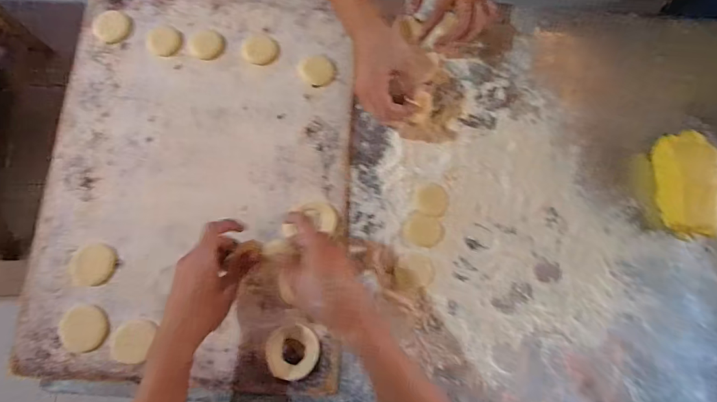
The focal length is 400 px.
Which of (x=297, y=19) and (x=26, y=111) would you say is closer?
(x=297, y=19)

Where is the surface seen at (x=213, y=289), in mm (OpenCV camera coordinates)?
(-159, 97, 432)

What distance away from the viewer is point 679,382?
0.589 metres

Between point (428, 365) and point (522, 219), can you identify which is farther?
point (522, 219)

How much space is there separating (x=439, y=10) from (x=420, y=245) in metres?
0.349

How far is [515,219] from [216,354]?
1.524 ft

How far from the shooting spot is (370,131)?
0.621 m

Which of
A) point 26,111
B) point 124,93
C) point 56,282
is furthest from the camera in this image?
point 26,111

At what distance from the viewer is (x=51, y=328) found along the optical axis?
1.661 ft

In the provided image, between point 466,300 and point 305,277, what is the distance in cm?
26.2

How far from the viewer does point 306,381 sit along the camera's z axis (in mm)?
531

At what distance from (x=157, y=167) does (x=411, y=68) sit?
0.416 meters

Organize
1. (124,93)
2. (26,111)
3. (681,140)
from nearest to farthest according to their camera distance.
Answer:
1. (124,93)
2. (681,140)
3. (26,111)

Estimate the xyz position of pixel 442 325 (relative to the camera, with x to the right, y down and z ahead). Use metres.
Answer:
(0.115, 0.172, 0.570)

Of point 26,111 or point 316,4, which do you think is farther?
point 26,111

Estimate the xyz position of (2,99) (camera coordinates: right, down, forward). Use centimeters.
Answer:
(-124.1, -35.5, 131.8)

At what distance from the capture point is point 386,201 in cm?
59.8

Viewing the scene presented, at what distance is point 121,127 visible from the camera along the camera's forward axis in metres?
0.567

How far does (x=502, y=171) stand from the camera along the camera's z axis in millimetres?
623

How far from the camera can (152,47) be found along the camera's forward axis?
58.9 centimetres

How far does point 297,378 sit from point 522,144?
1.557 feet

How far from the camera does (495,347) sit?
1.870ft
